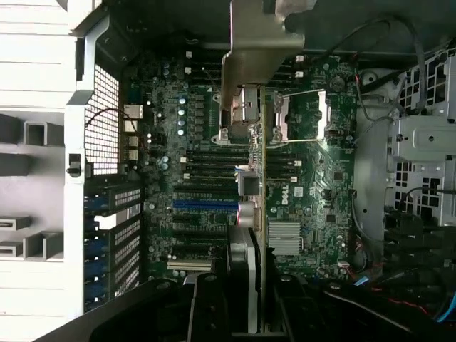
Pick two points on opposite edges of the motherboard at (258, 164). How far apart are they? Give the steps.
True size: about 29.6 cm
Edges: (133, 167), (353, 162)
Size in the image = sqrt((353 - 133)^2 + (167 - 162)^2) = 220 px
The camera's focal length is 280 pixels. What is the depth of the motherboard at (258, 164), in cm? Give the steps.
Distance = focal length * true size / size in the image = 280 * 29.6 / 220 = 37.7 cm
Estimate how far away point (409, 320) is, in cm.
8.0
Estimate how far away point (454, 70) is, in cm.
30.0
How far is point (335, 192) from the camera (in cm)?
38.1
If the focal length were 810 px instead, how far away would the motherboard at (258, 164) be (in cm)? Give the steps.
Distance = focal length * true size / size in the image = 810 * 29.6 / 220 = 109.0 cm
